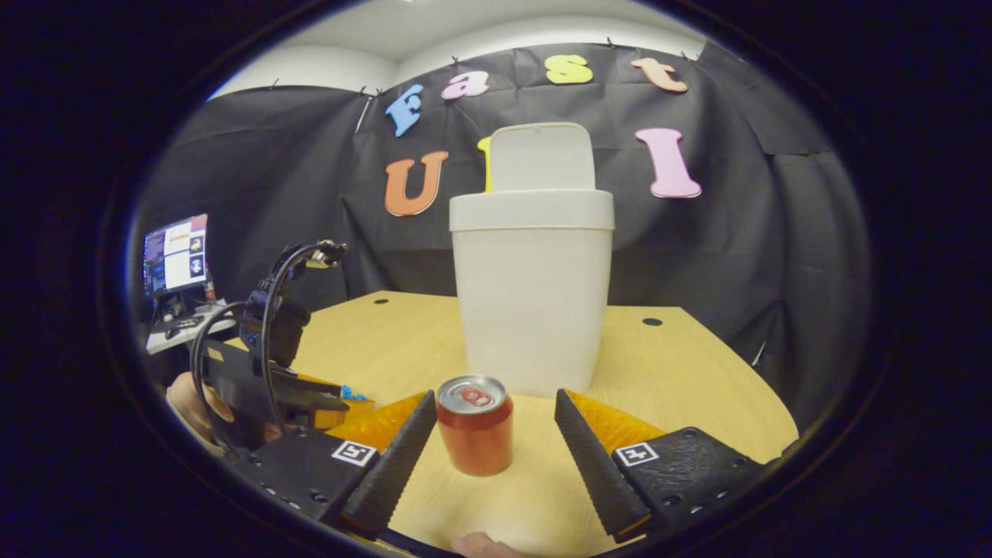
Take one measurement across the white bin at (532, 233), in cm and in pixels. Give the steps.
Physical size ≈ 17.9 cm
Edges: (454, 255), (609, 271)
Apparent size = √((609 − 454)² + (271 − 255)²) = 156 px
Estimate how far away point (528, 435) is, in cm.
24.2
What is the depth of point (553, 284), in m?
0.261
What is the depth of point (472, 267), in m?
0.286
